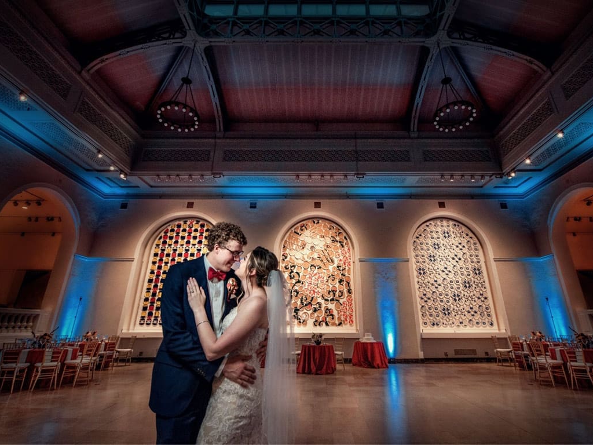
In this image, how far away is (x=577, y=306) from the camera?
5941 millimetres

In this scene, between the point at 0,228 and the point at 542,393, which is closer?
the point at 542,393

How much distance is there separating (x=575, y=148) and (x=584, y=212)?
10.4 ft

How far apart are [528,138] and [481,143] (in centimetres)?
126

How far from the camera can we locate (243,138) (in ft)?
24.4

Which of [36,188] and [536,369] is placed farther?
[36,188]

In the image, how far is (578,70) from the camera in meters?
4.62

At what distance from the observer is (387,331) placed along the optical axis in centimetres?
657

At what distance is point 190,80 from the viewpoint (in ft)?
21.8

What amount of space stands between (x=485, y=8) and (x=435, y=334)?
279 inches

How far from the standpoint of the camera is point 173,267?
1.39 meters

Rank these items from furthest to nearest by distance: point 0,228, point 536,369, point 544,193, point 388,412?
point 0,228
point 544,193
point 536,369
point 388,412

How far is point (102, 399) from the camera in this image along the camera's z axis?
369 cm

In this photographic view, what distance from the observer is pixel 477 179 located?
693 cm

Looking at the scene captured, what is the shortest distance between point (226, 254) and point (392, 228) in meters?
6.84

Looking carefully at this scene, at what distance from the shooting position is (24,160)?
5955mm

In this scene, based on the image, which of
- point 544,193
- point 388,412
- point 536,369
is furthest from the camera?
point 544,193

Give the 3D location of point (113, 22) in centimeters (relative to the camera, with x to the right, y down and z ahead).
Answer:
(-352, -389, 556)

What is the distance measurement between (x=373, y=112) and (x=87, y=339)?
858 centimetres

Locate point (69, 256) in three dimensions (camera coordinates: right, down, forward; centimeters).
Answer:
(-563, 86, 723)

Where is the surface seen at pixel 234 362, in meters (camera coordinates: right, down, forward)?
(-0.30, 0.68, 1.36)

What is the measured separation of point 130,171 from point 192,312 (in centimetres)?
717
